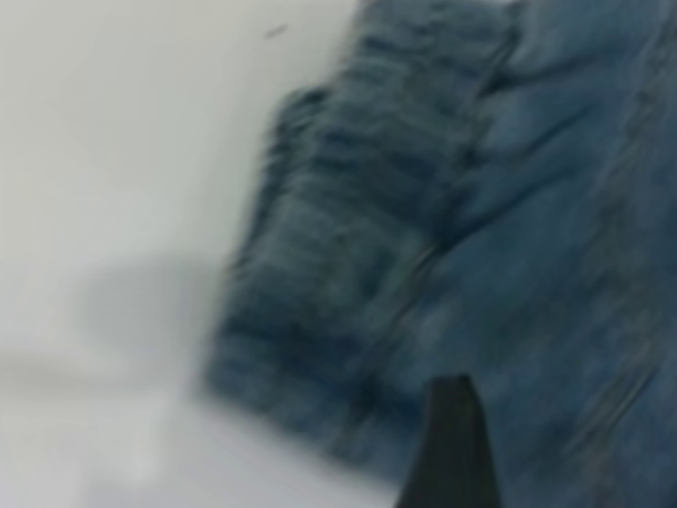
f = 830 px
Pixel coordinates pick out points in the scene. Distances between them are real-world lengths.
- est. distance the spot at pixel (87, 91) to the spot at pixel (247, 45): 0.046 m
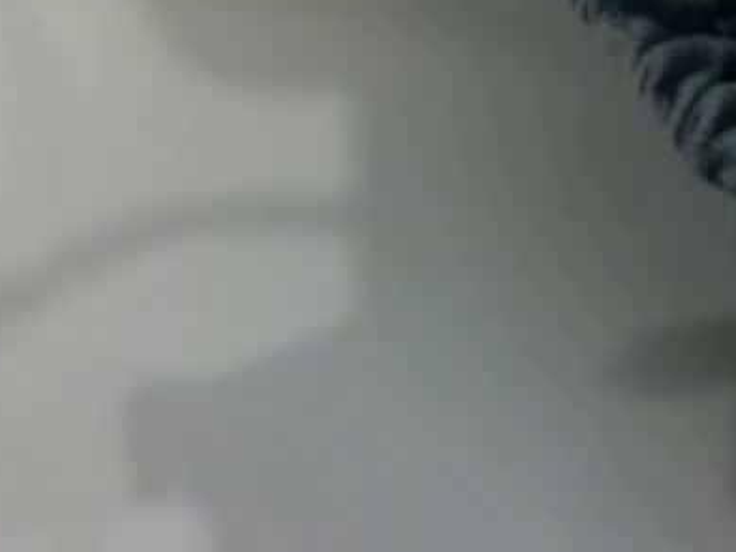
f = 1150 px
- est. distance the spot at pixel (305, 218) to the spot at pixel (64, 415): 0.049 m
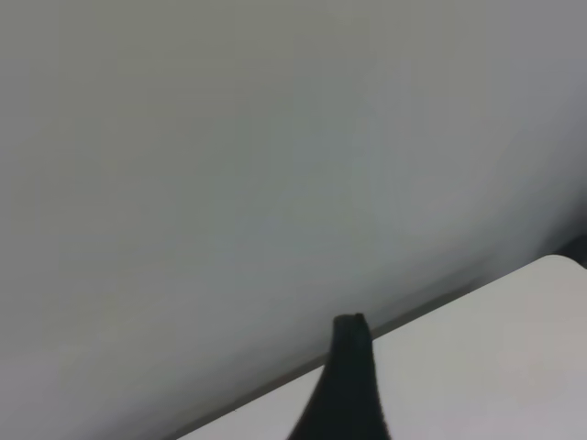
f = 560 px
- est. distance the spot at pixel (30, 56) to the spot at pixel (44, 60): 0.006 m
